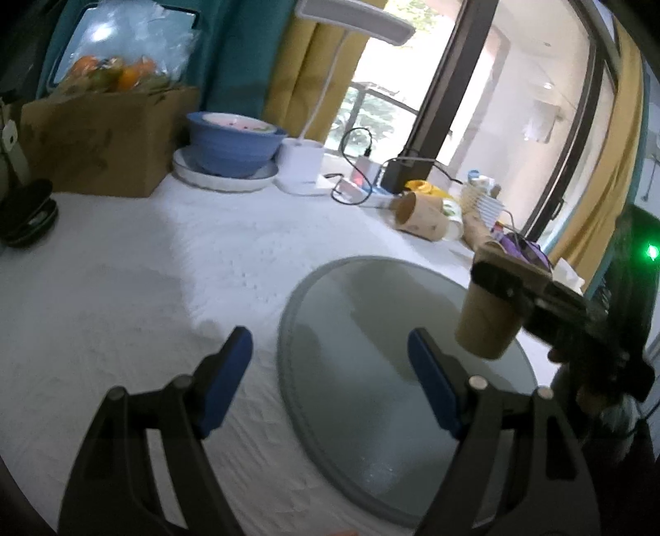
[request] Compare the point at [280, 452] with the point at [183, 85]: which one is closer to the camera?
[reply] The point at [280, 452].
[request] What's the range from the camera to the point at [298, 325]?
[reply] 0.191 m.
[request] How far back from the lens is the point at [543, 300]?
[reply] 0.100 m.
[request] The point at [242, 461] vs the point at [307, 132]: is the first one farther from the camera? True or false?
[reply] False.
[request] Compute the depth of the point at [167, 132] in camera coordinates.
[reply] 0.247 m.
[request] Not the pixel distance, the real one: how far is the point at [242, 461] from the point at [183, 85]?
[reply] 0.538 m.
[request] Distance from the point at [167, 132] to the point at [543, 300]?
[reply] 0.409 m.
